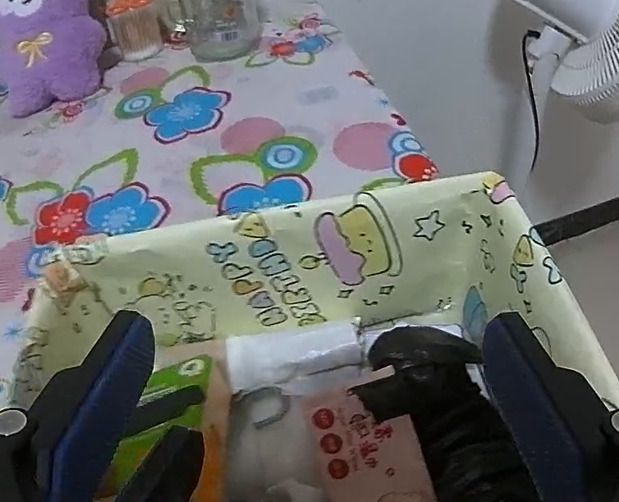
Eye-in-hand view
**Find the tabletop and give the pixel. If something is missing from the image, reply 'null'.**
(x=190, y=148)

**Is pixel (x=401, y=440) more than 9.6 centimeters from where the picture was taken? Return a boolean.**
true

**How much distance separates the camera from the purple plush? If something is missing from the image, reply 'null'.**
45.7 centimeters

**I wonder if pixel (x=481, y=261) is further away from the camera than pixel (x=482, y=478). Return a boolean.**
true

**Where along the depth axis is the pink pack, counting from the camera? If something is missing from the image, reply 'null'.**
18.0 centimeters

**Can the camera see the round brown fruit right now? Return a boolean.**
false

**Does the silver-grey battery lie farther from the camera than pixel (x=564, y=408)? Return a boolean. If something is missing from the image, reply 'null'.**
null

